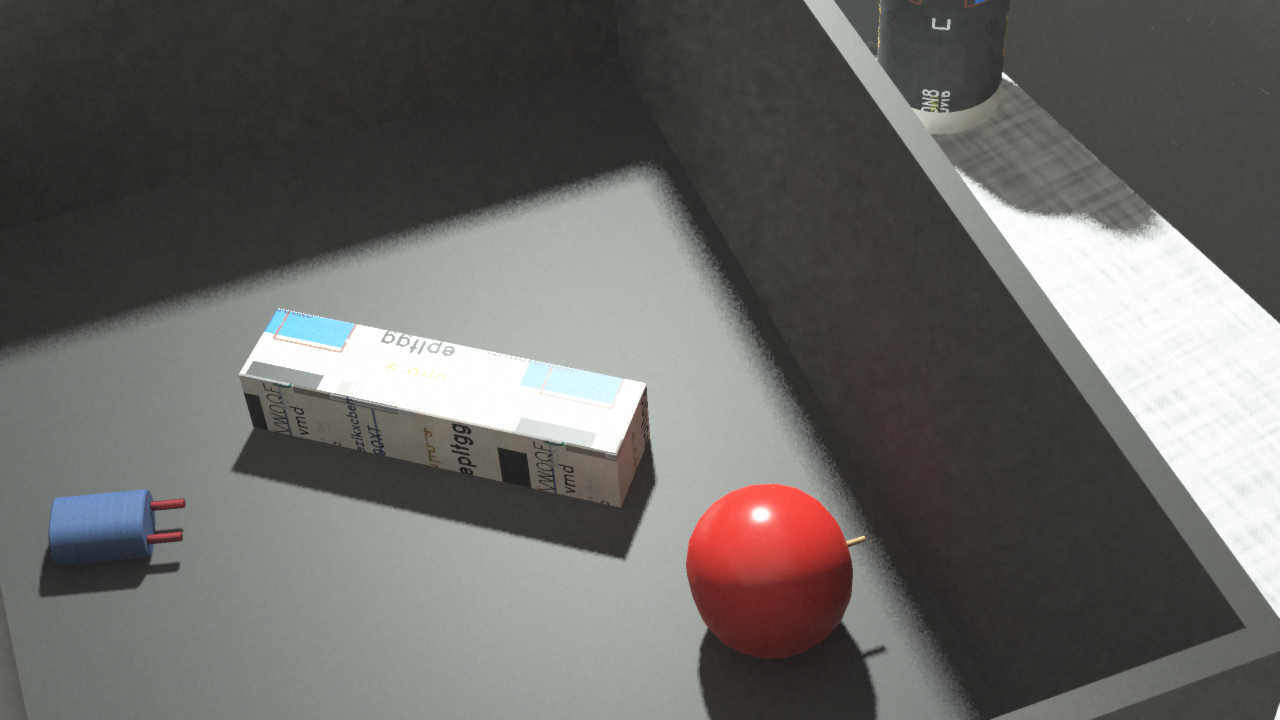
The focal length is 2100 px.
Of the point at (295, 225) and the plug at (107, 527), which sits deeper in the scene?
point at (295, 225)
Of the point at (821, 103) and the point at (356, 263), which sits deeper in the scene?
point at (356, 263)
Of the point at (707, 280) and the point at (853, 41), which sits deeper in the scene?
point at (707, 280)
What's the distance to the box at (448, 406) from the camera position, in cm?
94.2
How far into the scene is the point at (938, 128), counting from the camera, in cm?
110.8
